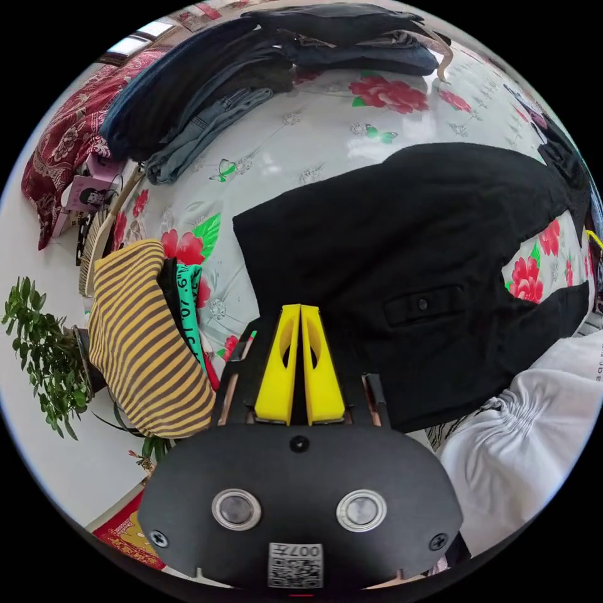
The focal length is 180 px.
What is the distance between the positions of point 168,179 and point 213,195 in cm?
16.7

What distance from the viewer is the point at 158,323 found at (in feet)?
0.655

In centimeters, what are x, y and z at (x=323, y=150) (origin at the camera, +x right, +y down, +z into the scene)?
(3.3, -25.9, 22.4)

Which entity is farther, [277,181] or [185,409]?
[277,181]

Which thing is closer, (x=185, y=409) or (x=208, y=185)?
(x=185, y=409)

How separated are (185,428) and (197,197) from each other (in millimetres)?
438

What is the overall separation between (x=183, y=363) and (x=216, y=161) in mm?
388

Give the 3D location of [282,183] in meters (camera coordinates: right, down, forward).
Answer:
(-0.035, -0.202, 0.247)

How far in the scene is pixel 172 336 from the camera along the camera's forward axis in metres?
0.215

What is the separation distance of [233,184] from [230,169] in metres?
0.043

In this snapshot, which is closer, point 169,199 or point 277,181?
point 277,181

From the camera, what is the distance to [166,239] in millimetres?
315

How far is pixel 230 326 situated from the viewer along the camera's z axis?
30.5 cm

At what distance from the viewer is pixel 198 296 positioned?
1.021 ft

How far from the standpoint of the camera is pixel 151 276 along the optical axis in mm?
205

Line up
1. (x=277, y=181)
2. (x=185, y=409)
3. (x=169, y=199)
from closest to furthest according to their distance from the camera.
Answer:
(x=185, y=409) < (x=277, y=181) < (x=169, y=199)

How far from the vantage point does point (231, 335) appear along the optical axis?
308 mm

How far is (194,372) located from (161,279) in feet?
0.566

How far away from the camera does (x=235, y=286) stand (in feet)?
0.953

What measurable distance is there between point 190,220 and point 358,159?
13.16 inches

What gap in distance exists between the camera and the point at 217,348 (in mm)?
320

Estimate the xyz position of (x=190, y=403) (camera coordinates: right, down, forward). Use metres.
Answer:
(-0.168, 0.143, 0.205)

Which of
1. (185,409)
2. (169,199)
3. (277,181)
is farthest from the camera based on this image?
(169,199)
